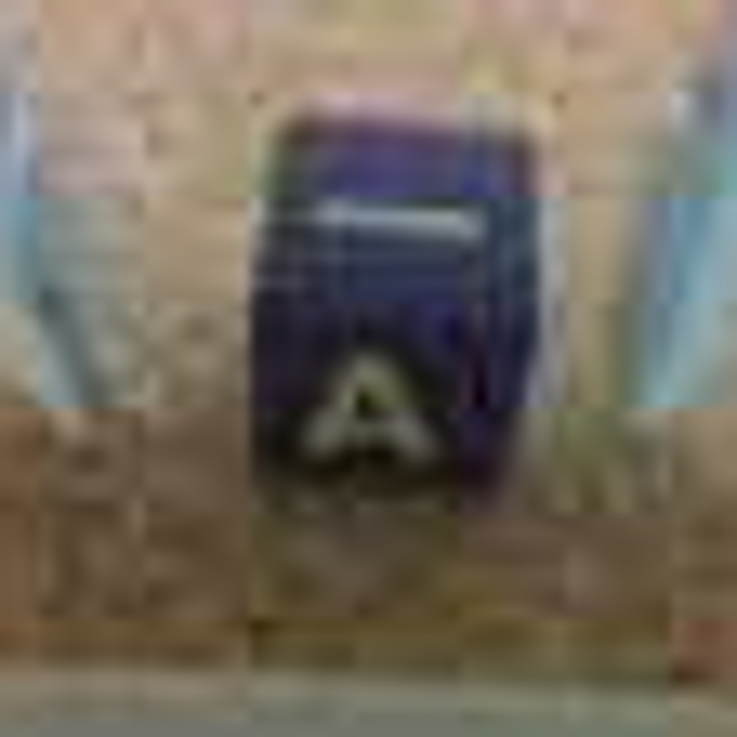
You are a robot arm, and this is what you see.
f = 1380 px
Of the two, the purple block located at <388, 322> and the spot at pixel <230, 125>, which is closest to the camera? the purple block located at <388, 322>
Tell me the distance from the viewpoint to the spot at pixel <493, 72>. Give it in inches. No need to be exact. around 10 inches
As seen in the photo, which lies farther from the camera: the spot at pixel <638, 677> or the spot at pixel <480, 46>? the spot at pixel <480, 46>
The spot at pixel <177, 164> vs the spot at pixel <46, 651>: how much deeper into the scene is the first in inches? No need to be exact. around 2 inches
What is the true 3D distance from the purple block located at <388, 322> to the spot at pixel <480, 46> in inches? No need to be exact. around 4 inches
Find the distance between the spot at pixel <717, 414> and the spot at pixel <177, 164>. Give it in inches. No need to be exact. around 4 inches
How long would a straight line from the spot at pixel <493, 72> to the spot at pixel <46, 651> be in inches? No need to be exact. around 5 inches
